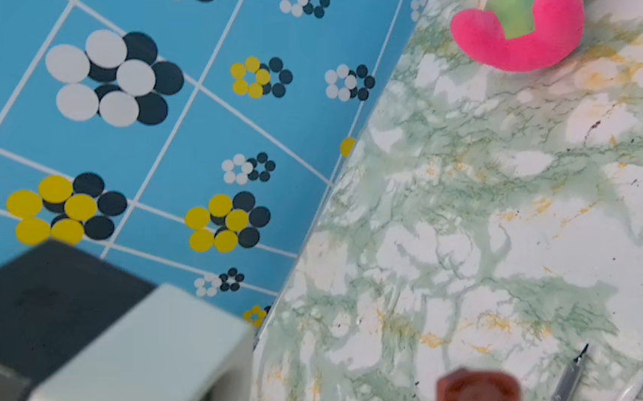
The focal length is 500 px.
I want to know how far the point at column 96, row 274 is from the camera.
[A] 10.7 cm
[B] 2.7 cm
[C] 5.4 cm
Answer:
[A] 10.7 cm
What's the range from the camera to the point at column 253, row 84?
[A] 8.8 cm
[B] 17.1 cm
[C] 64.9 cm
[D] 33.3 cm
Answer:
[C] 64.9 cm
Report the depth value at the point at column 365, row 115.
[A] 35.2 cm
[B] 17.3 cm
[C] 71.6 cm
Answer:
[C] 71.6 cm
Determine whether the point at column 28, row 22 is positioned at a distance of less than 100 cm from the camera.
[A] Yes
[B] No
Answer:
[A] Yes
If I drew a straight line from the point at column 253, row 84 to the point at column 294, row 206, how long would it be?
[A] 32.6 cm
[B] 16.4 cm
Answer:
[B] 16.4 cm
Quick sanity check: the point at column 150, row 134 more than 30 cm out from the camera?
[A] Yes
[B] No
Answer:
[A] Yes
